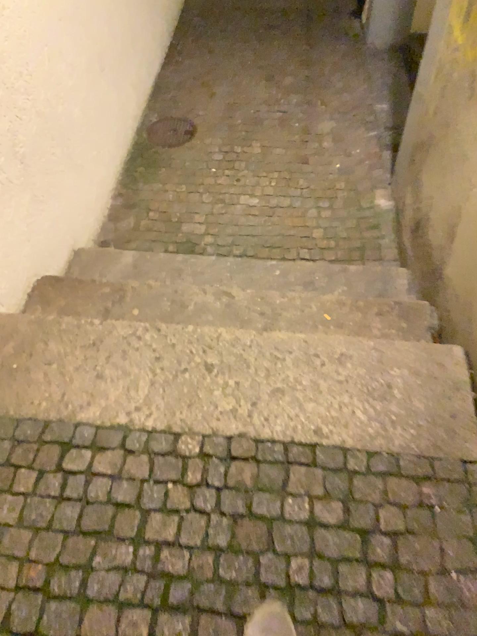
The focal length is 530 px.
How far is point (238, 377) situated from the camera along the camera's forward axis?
1.44 m

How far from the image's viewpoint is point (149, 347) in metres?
1.52

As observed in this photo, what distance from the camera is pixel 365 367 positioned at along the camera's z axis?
4.75 feet

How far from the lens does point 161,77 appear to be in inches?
141

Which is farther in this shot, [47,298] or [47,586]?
[47,298]

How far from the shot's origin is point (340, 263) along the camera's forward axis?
2.35 m

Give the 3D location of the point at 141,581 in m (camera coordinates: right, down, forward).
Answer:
(-0.20, 0.55, 1.09)

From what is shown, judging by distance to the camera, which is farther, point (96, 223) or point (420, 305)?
point (96, 223)

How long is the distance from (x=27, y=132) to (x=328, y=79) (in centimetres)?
231

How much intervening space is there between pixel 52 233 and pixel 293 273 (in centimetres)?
98

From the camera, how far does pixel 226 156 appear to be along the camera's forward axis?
299 centimetres

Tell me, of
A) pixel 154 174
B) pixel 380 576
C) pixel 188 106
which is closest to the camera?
pixel 380 576

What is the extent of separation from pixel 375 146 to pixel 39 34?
187cm

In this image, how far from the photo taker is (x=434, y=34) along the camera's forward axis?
185cm

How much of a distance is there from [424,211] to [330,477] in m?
1.10

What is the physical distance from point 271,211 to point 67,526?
6.14 feet

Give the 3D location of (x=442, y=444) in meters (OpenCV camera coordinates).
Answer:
(0.50, 0.33, 1.29)

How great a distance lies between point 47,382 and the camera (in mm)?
1440

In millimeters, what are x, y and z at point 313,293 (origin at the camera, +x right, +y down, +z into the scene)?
(289, -70, 2021)

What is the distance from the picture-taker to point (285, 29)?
156 inches

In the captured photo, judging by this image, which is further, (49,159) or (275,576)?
(49,159)

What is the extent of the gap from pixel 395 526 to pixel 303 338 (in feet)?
1.91

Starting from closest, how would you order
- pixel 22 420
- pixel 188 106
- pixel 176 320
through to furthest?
pixel 22 420, pixel 176 320, pixel 188 106
